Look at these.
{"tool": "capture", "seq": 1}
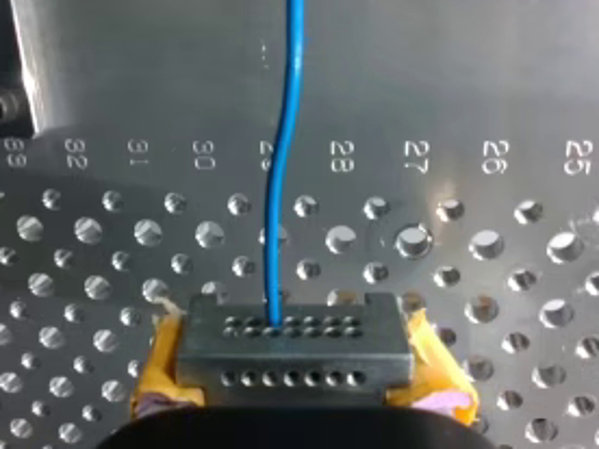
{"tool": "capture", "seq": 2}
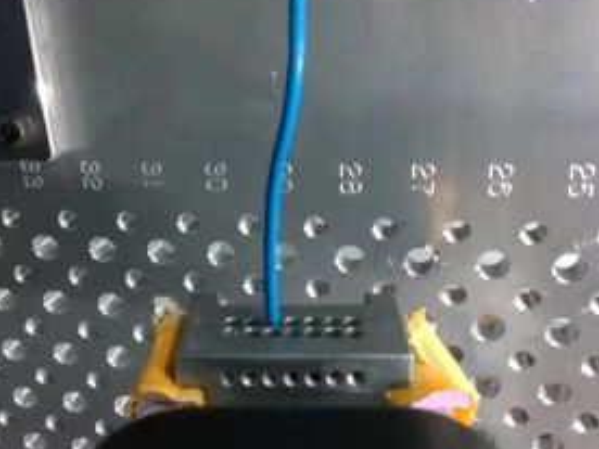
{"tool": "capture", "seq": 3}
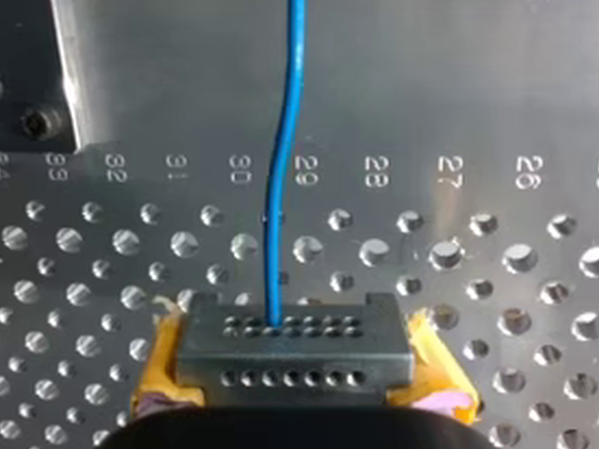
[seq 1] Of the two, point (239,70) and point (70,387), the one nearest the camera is point (239,70).
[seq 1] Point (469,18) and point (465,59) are 1.0 cm apart.
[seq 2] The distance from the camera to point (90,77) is 18.9 cm.
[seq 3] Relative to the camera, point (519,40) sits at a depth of 16.6 cm.
